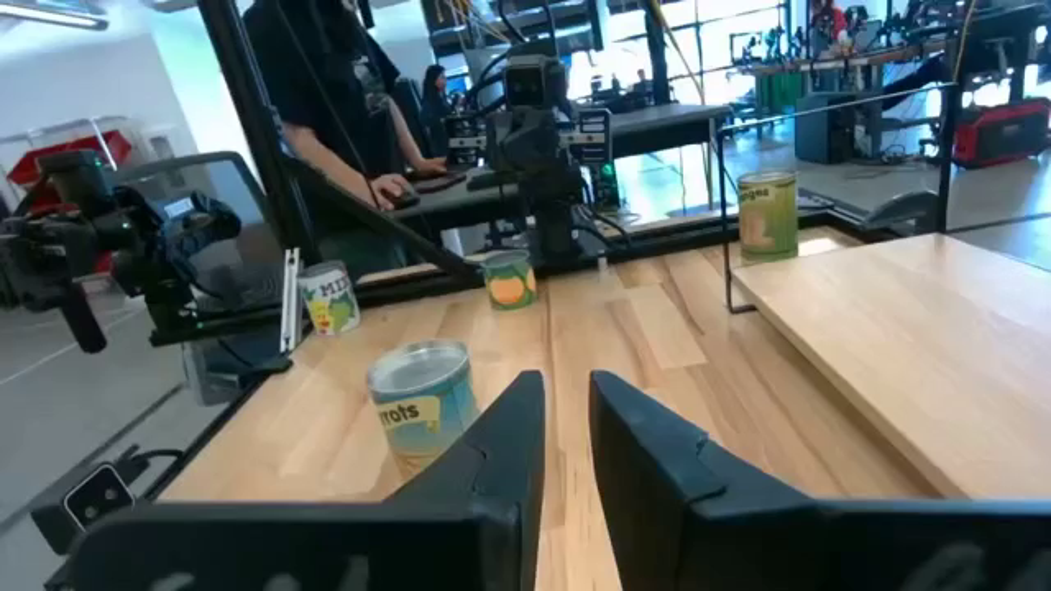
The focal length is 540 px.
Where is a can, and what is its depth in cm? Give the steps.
Pixel: (421, 388)
Edge pixels: (380, 421), (471, 389)
Span in the image = √((471 - 380)² + (421 - 389)²) = 96 px
Real span ≈ 6.1 cm
Depth = focal length · real span / span in the image = 540 · 6.1 / 96 = 34.3 cm
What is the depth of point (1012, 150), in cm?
363.2
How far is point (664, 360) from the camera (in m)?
0.485
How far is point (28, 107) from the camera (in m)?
3.532
